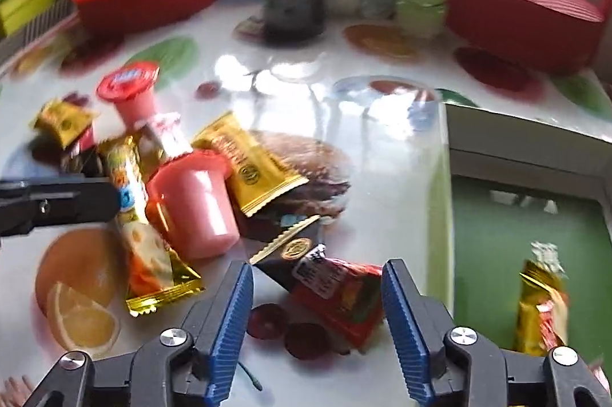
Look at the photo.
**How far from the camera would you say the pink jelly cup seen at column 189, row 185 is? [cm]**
About 15.9 cm from the camera.

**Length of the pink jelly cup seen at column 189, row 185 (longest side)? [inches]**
It comes to about 2.0 in.

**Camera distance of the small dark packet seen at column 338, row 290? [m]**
Around 0.141 m.

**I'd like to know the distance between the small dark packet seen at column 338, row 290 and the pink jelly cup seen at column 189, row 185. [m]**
Roughly 0.084 m in a straight line.

